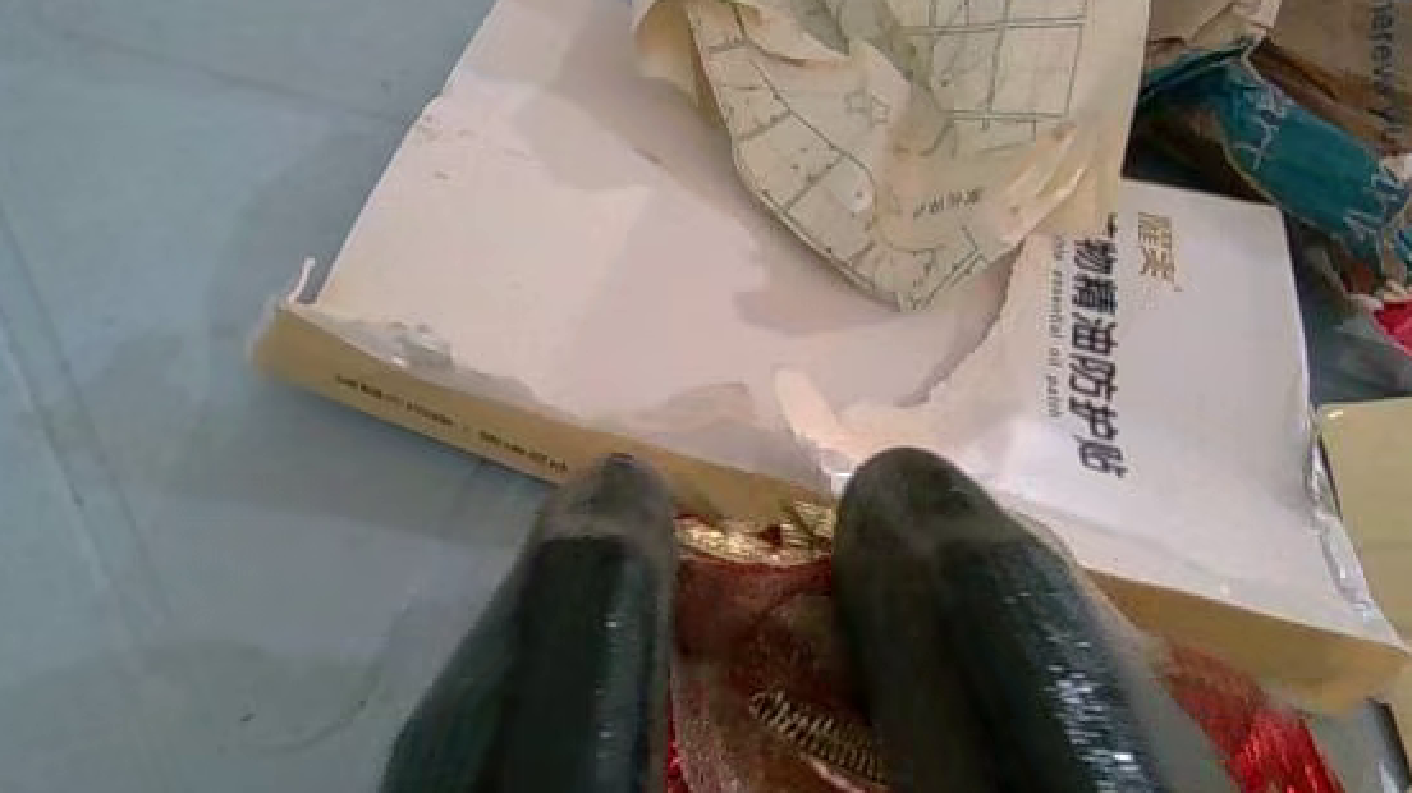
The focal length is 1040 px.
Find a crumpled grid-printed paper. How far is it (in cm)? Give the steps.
Pixel: (950, 47)
Endpoints: (663, 63), (1142, 63)
Size in pixels = 1142 - 663 = 479 px
Physical size ≈ 7.1 cm
Distance = focal length × physical size / size in pixels = 1040 × 7.1 / 479 = 15.4 cm
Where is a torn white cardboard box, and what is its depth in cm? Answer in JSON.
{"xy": [617, 305], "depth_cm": 13.5}
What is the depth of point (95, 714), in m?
0.098
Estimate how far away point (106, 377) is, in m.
0.122
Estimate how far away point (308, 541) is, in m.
0.115
